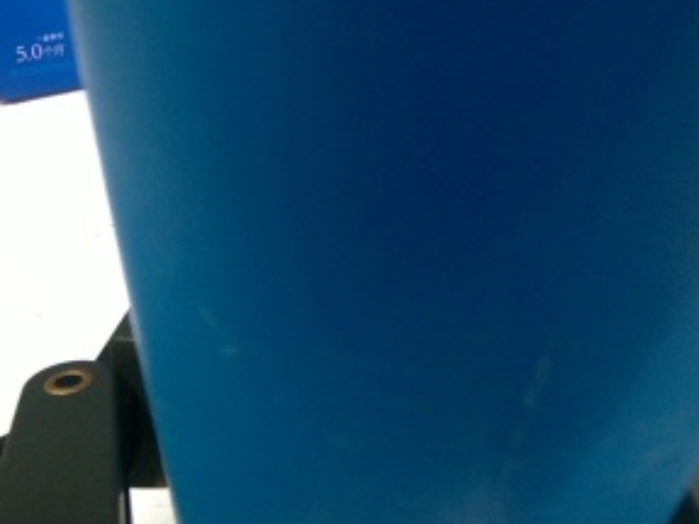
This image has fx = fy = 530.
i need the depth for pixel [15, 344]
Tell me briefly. Depth: 178 millimetres.
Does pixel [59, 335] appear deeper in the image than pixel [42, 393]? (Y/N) Y
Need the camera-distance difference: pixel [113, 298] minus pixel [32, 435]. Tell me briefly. That's about 133 millimetres.
